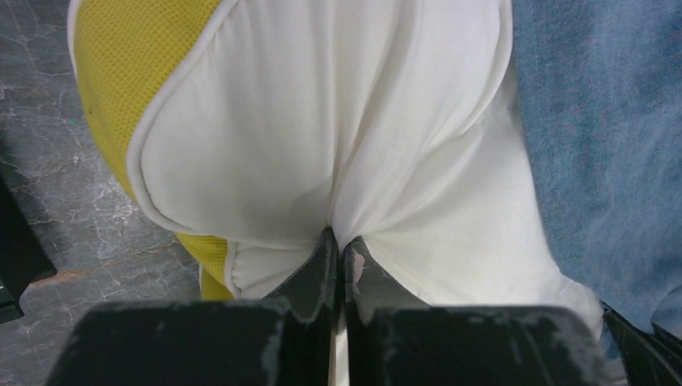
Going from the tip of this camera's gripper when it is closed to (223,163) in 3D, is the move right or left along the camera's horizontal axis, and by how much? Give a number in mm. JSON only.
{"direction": "left", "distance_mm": 46}

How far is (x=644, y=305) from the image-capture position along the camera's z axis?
0.214 metres

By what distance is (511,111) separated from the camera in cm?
16.0

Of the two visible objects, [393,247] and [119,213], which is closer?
[393,247]

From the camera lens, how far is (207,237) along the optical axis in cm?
14.6

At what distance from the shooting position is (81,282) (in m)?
0.189

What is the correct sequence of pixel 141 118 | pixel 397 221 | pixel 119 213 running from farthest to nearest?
1. pixel 119 213
2. pixel 397 221
3. pixel 141 118

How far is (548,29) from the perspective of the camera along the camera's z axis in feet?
0.492

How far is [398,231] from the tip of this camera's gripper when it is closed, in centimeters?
2.7

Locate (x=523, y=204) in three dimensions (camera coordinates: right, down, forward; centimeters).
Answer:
(8.7, 0.5, 17.0)

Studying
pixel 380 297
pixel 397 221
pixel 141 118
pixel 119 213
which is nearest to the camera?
pixel 380 297

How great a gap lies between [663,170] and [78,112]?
0.996 feet

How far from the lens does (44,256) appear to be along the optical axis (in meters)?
0.178

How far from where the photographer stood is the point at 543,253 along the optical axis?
18.3cm

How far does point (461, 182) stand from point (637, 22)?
110 mm

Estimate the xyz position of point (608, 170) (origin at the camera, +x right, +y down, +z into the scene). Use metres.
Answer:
(0.132, -0.012, 0.174)

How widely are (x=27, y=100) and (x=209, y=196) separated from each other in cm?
10.5

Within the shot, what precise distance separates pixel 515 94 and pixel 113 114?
6.40 inches

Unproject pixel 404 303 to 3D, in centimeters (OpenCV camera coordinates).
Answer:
(1.2, 2.3, 7.4)

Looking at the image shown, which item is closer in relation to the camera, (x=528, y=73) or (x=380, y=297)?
(x=380, y=297)

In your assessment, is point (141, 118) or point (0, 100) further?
point (0, 100)

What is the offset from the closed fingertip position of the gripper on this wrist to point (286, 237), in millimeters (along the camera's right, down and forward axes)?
(-24, 0, 0)

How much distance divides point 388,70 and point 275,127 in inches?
1.93

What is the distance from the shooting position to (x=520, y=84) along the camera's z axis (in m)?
0.155

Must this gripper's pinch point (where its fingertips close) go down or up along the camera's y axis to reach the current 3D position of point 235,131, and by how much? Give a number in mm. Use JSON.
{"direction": "up", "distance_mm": 42}

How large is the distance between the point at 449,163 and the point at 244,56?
9.5 centimetres

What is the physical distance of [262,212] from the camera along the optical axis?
0.144 metres
